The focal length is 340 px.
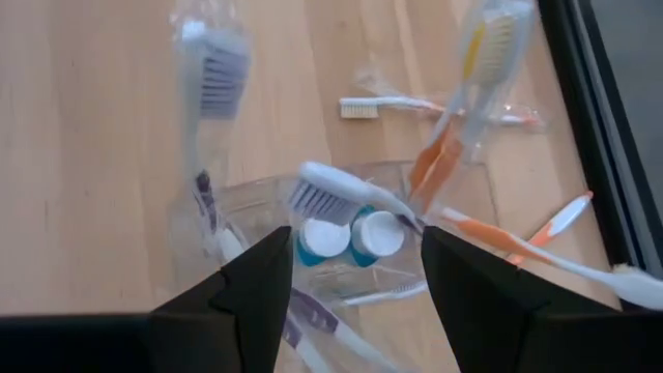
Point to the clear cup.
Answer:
[335,262]

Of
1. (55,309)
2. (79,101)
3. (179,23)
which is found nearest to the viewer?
(55,309)

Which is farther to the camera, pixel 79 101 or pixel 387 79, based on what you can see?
pixel 387 79

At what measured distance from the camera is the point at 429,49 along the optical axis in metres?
0.30

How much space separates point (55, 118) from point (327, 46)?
8.15 inches

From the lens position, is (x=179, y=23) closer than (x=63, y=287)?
No

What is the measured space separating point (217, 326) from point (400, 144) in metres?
0.25

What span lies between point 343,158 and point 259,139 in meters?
0.07

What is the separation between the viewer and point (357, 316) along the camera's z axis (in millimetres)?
251

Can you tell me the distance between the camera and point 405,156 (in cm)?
28.0

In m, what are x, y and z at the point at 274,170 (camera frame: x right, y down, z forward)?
(-0.042, -0.010, 0.256)

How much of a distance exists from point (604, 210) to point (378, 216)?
0.26 metres

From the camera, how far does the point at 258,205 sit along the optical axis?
249 mm

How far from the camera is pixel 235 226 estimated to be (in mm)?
243

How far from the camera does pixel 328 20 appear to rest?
0.938ft

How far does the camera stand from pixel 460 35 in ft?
1.02

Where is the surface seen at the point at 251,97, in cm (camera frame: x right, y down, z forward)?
(-6.1, -6.7, 26.1)

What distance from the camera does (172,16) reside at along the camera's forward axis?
25.7cm
